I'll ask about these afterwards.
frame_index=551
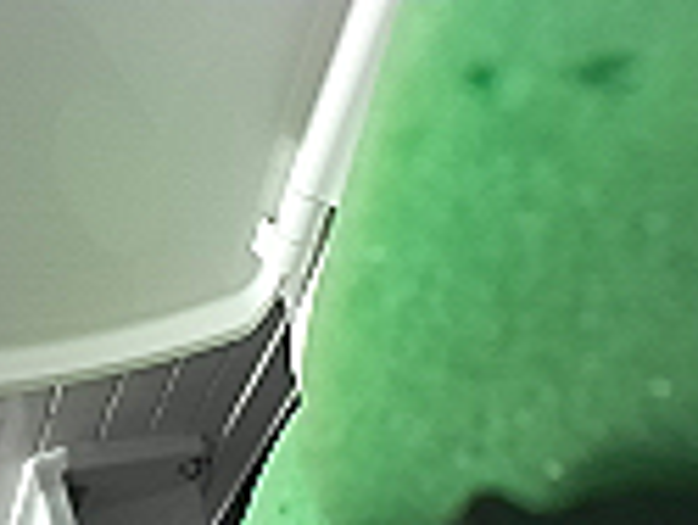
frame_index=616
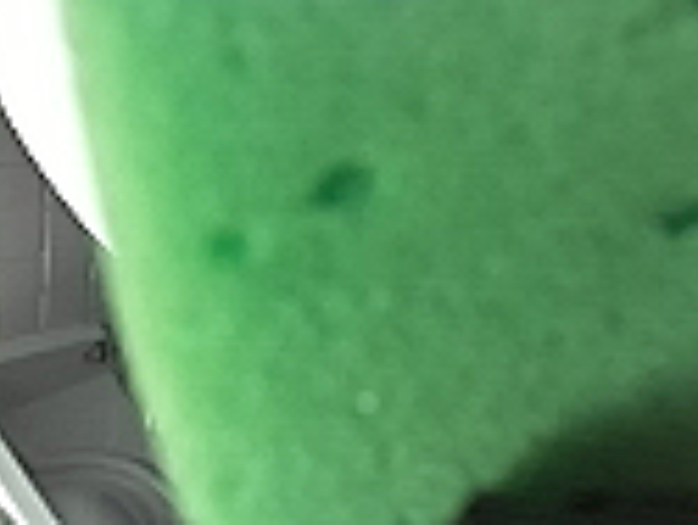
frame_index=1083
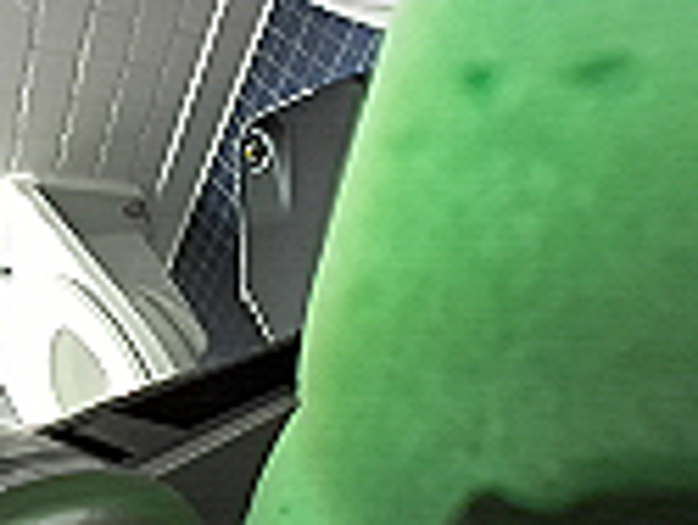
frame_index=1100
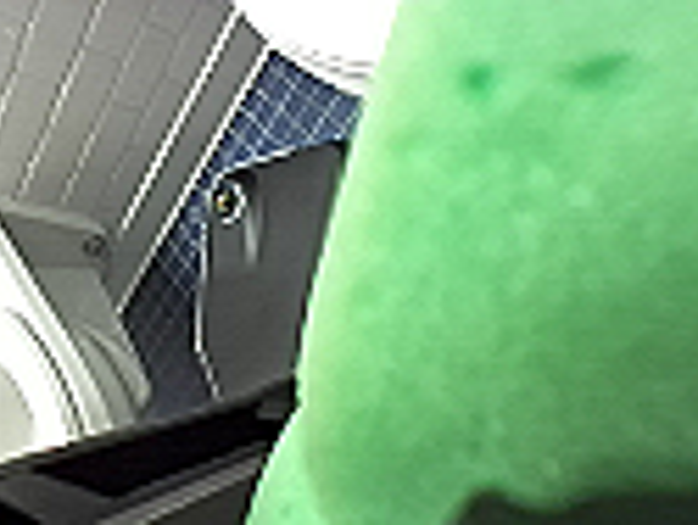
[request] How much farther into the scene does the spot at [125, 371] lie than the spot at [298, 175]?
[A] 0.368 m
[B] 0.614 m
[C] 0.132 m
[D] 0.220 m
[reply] [D] 0.220 m
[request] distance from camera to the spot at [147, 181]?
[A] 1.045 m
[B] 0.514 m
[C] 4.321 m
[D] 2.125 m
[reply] [A] 1.045 m
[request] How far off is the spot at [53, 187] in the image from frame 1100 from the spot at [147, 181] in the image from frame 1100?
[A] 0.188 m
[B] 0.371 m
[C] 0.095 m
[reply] [A] 0.188 m
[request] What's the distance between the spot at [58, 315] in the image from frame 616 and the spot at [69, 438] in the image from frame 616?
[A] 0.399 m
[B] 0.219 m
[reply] [B] 0.219 m
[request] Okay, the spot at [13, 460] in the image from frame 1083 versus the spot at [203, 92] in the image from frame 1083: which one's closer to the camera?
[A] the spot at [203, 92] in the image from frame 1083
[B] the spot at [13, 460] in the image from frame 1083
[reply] [B] the spot at [13, 460] in the image from frame 1083
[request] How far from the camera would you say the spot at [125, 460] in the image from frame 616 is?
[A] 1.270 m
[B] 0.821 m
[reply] [B] 0.821 m
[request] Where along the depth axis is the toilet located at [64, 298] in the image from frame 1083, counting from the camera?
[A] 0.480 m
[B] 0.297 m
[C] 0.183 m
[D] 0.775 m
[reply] [D] 0.775 m
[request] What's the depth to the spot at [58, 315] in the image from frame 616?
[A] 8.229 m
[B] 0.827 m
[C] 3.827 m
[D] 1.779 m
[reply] [B] 0.827 m
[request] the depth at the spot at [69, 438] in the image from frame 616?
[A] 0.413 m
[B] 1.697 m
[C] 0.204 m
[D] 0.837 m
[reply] [D] 0.837 m
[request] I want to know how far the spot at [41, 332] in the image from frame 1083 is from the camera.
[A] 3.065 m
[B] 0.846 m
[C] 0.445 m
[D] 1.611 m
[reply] [B] 0.846 m
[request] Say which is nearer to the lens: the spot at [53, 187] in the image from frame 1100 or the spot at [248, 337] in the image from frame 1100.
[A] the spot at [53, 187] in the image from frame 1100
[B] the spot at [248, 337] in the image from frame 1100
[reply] [B] the spot at [248, 337] in the image from frame 1100
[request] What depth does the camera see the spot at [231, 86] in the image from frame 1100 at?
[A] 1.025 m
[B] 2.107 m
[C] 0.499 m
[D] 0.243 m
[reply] [A] 1.025 m
